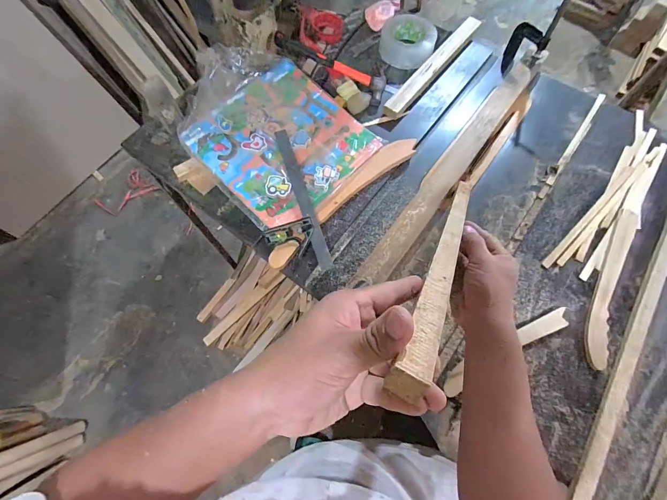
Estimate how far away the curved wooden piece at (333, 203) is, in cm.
66.6
